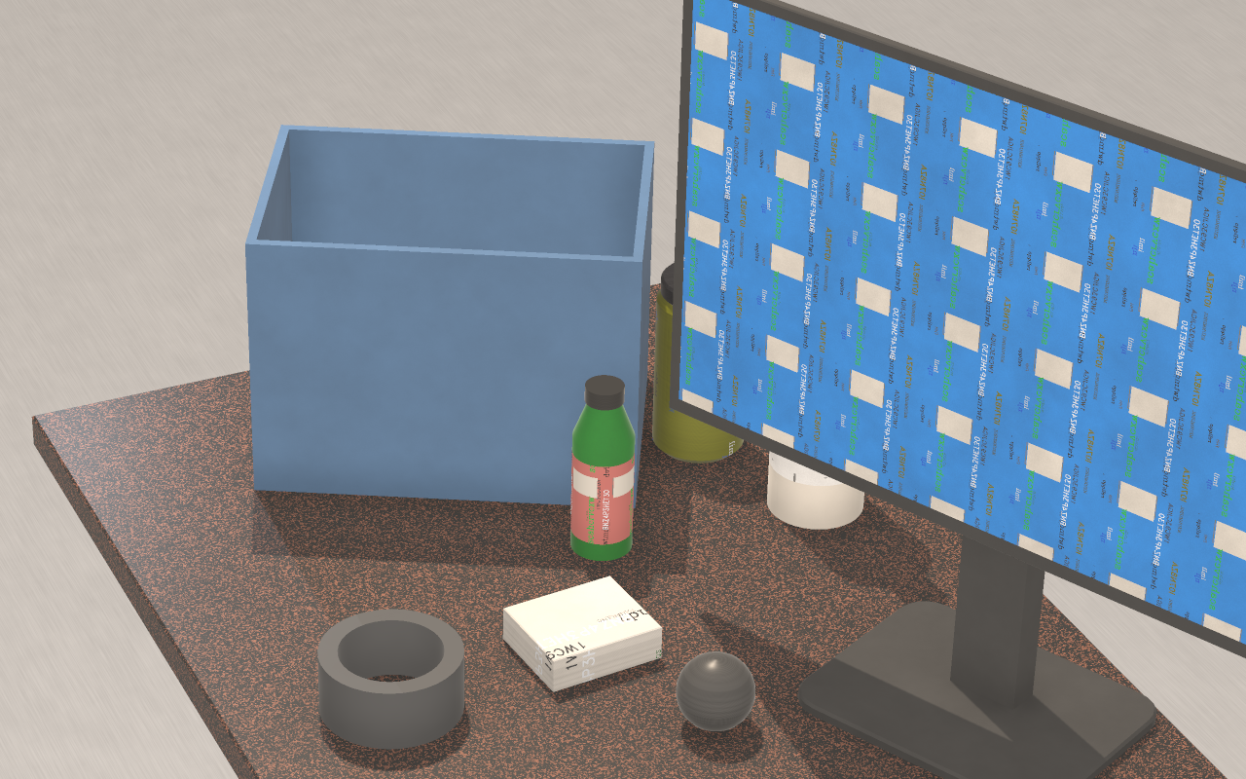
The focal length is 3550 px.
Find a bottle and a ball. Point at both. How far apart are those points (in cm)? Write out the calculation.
Bottle: pixel (603, 473), depth ≈ 267.5 cm
Ball: pixel (715, 691), depth ≈ 249.7 cm
Offset in the image plane ≈ 16.9 cm
Depth offset = 267.5 - 249.7 = 17.8 cm
Distance = √(offset in the image plane² + depth offset²) = √(16.9² + 17.8²) = 24.5 cm
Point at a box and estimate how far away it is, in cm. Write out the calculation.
Position in the image: (582, 633)
Edge pixels: (518, 653), (647, 613)
Size in the image = √((647 - 518)² + (653 - 613)²) = 135 px
True size ≈ 9.9 cm
Distance = focal length · true size / size in the image = 3550 · 9.9 / 135 = 260.3 cm
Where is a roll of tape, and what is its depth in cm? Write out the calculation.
Position in the image: (390, 702)
Edge pixels: (318, 678), (463, 678)
Size in the image = 463 - 318 = 145 px
True size ≈ 10.2 cm
Distance = focal length · true size / size in the image = 3550 · 10.2 / 145 = 249.7 cm
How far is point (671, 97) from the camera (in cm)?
511.2
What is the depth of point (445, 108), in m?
5.066
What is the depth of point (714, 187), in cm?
251.7
